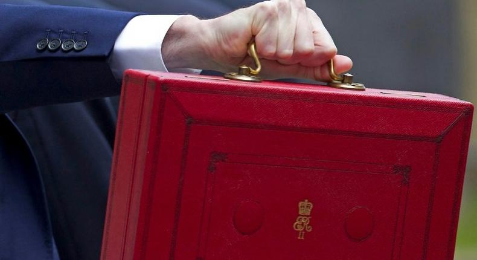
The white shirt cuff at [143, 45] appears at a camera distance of 1.3 m.
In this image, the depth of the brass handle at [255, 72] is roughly 1.2 m.
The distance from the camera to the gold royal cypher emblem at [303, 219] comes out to 1.2 m.
